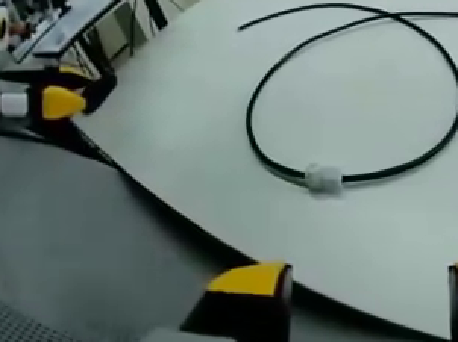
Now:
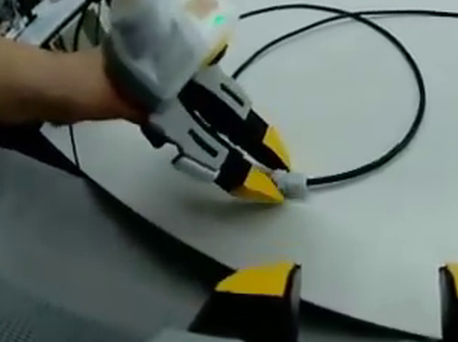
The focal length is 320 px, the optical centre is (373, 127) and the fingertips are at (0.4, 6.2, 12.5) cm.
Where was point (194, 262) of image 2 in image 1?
[224, 255]
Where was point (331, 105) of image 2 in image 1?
[369, 104]
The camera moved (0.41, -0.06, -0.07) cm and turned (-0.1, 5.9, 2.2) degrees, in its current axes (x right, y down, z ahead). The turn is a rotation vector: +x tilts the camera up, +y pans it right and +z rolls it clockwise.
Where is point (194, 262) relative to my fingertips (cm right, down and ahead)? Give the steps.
In image 1: (224, 255)
Lens distortion: too large to triangulate
Depth by eye ≈ 22.8 cm
Right of the camera ≈ -15.5 cm
Down from the camera ≈ 11.8 cm
Offset = (right, down, depth) − fingertips = (-15.5, 11.8, 22.8) − (0.4, 6.2, 12.5) = (-15.9, 5.6, 10.3) cm
Is that point where the fingertips would close? no
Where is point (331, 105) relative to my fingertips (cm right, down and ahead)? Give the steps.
In image 1: (369, 104)
Lens distortion: small
Corrected for the turn = (369, 104) rotated by (0.1, -5.9, -2.2) degrees = (335, 104)
Parallax in x = 335 − 331 = 4 px, too small to triangulate
Depth by eye ≈ 34.0 cm
Right of the camera = (x − centre x) × depth ÷ focal length = (331 − 373) × 34.0 ÷ 320 = -4.5 cm
Down from the camera = (y − centre y) × depth ÷ focal length = (105 − 127) × 34.0 ÷ 320 = -2.3 cm
Offset = (right, down, depth) − fingertips = (-4.5, -2.3, 34.0) − (0.4, 6.2, 12.5) = (-4.9, -8.5, 21.5) cm
Is that point where the fingertips would close? no
